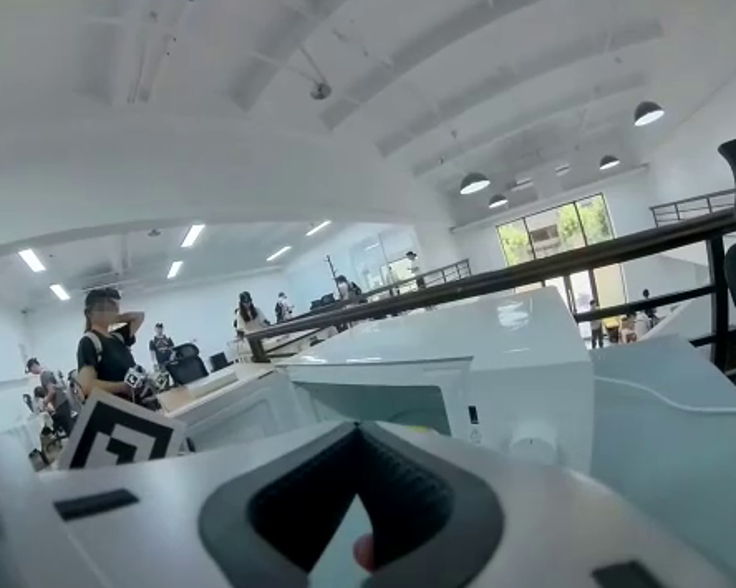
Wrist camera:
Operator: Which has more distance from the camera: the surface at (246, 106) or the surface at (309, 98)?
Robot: The surface at (309, 98).
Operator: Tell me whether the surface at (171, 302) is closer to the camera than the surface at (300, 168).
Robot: No.
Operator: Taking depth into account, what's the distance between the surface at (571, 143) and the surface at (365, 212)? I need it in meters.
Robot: About 4.88 m.
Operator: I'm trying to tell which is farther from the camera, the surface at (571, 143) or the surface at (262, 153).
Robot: The surface at (571, 143).
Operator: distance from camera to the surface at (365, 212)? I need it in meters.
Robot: About 3.90 m.
